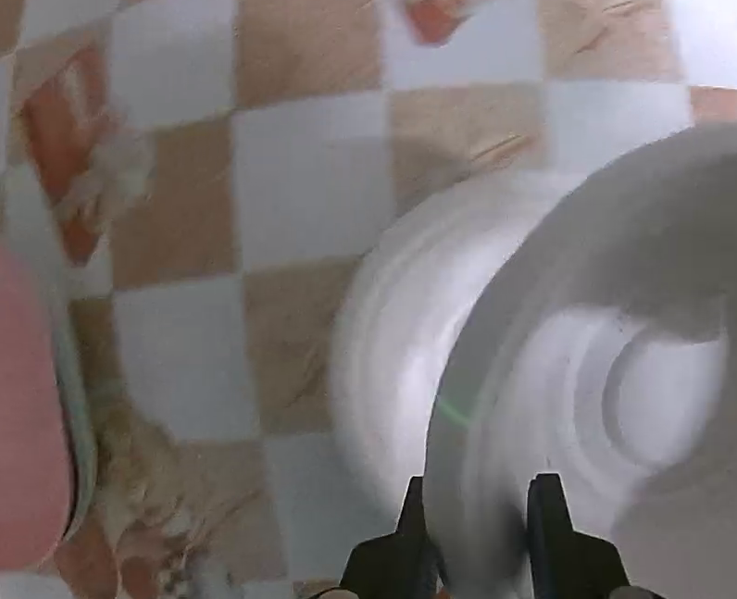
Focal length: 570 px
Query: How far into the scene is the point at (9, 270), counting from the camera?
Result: Around 0.192 m.
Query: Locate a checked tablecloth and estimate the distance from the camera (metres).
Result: (331, 24), 0.209 m
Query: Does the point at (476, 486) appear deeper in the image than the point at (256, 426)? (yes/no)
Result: No.
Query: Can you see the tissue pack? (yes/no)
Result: No.
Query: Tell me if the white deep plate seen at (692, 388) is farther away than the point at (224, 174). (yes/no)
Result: No.
